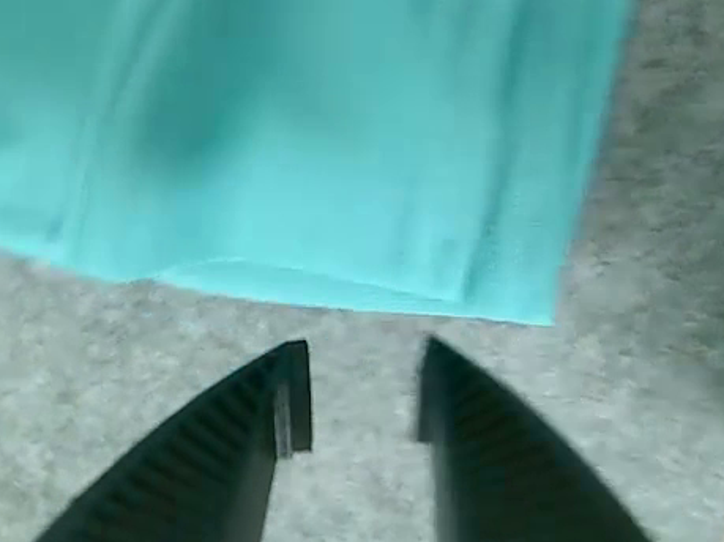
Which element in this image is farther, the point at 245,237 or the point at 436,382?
the point at 245,237

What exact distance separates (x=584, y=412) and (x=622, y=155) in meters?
0.075

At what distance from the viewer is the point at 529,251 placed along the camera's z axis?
0.609 feet

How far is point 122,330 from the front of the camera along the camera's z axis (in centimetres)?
19.5

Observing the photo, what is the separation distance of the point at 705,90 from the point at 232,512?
0.143m

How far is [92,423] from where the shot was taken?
208 mm

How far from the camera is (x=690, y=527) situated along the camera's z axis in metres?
0.223

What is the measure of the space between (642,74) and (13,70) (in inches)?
5.77

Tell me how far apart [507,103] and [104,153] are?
0.319ft

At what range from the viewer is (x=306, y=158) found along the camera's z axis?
17.2cm

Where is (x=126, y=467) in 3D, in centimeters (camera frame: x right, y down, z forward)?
(-3.2, 2.7, 9.8)

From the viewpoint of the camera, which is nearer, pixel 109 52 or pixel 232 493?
pixel 232 493

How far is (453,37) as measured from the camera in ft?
0.534

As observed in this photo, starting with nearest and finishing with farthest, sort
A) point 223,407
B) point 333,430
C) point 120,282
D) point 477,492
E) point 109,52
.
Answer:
point 477,492 < point 223,407 < point 109,52 < point 120,282 < point 333,430

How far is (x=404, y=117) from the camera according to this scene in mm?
170

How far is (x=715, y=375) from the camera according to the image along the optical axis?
0.658ft

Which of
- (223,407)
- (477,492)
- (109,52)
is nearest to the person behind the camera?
(477,492)

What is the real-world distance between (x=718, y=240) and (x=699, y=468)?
73 millimetres

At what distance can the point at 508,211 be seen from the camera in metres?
0.181

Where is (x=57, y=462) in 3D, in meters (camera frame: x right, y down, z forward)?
(-0.090, 0.057, 0.213)

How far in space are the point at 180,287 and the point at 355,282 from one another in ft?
0.153

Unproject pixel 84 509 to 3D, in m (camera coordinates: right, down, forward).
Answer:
(-0.034, 0.029, 0.089)

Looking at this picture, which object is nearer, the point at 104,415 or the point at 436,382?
the point at 436,382
